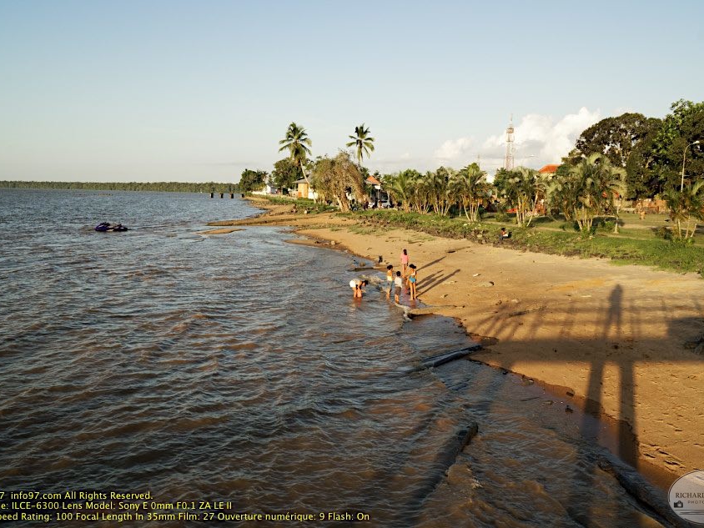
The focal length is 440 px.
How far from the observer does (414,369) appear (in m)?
12.3

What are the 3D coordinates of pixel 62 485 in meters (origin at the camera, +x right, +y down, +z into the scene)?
(-5.02, 3.86, 7.70)

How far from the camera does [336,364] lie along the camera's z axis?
42.5 feet

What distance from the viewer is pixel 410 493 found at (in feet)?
24.1

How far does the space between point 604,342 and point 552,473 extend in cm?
621

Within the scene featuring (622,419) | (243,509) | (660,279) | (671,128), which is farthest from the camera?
(671,128)

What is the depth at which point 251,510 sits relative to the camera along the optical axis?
7040mm

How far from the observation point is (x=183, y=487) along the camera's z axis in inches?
299

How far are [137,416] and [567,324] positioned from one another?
1265cm

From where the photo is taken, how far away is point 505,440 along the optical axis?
8.72 metres

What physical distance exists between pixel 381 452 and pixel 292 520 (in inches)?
90.6

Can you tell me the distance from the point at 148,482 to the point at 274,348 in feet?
21.9

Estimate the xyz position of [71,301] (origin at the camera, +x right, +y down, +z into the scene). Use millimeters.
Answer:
(-12608, 1691, 19918)

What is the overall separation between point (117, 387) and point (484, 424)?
911 cm

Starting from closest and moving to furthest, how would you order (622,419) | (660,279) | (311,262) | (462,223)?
1. (622,419)
2. (660,279)
3. (311,262)
4. (462,223)

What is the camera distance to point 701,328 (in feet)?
39.8

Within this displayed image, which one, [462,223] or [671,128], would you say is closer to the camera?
[462,223]

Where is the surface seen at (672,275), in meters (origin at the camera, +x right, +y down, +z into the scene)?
(13.42, 0.49, 17.98)

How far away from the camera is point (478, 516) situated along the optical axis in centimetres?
668

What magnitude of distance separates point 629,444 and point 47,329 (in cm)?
1800

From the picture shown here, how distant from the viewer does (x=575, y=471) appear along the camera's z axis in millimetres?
7612

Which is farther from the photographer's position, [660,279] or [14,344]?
[660,279]

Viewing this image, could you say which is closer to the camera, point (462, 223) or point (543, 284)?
point (543, 284)
